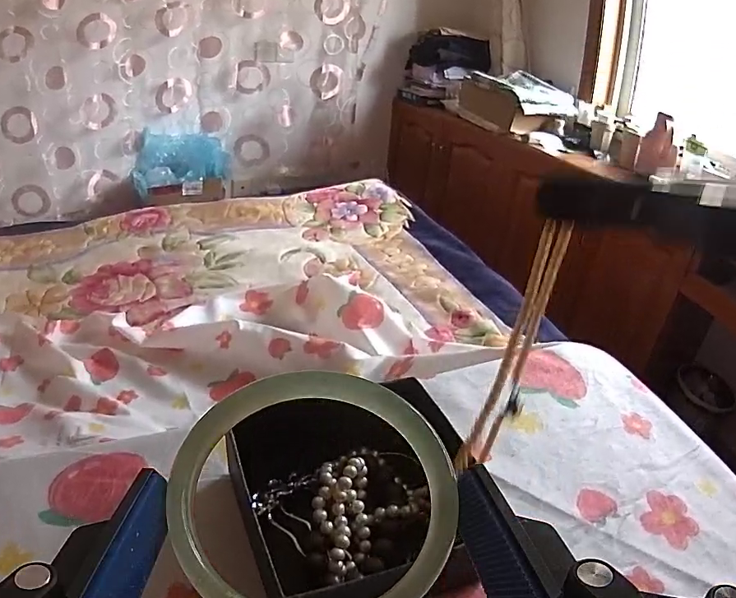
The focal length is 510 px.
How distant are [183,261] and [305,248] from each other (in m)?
0.299

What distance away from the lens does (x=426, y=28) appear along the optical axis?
2.111 meters

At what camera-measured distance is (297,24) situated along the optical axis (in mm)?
1836

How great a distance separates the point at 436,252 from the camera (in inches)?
50.86

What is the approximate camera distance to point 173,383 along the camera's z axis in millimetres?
755

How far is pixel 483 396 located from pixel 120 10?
73.77 inches

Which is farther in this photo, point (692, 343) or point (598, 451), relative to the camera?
point (692, 343)

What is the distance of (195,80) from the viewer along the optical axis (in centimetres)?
179.8

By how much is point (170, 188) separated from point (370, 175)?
964mm

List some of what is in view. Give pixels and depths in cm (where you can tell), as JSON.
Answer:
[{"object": "pale green jade bangle", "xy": [192, 530]}, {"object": "flowered cloth", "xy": [604, 493], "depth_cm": 32.8}, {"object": "black jewelry box", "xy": [291, 588]}, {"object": "necklace", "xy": [521, 345]}]

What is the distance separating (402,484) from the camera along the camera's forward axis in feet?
0.957

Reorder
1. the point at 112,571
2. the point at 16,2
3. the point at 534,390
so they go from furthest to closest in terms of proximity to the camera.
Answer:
the point at 16,2 > the point at 534,390 > the point at 112,571

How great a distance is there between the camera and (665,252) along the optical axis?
1.240m

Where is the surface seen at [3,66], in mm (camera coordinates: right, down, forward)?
(-1284, -898, 1349)

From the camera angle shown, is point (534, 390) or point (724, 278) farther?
point (724, 278)

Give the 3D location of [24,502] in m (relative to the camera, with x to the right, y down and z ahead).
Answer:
(-0.221, 0.129, 0.253)

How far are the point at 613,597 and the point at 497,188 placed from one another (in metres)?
1.847

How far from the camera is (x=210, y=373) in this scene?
0.786 meters
